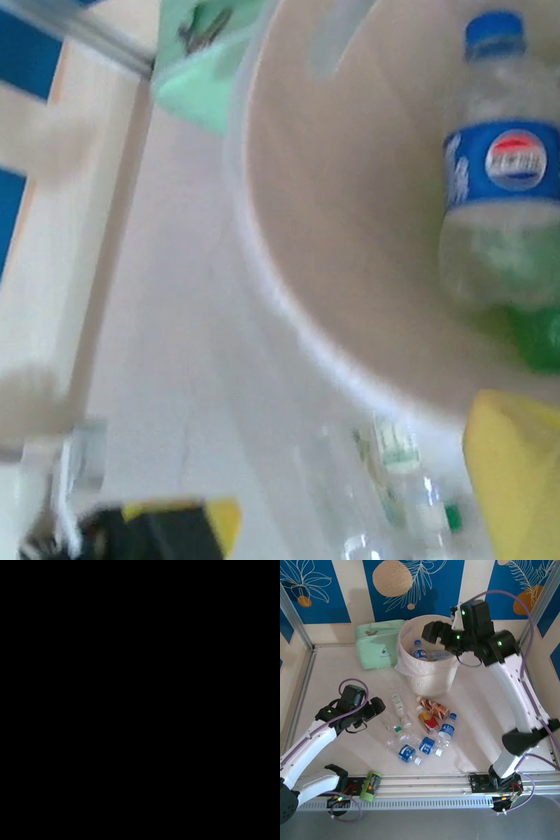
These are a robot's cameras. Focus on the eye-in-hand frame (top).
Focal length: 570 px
Prompt: Advance the TCP 0.45 m along its approach direction: would it remain short of the blue-capped bottle at pixel [505, 215]? Reply YES or NO.
Response: NO

Prompt: How far do I shift left or right to line up with the blue-capped bottle at pixel [505, 215]? No need to be exact.
Response: right: 0.14 m

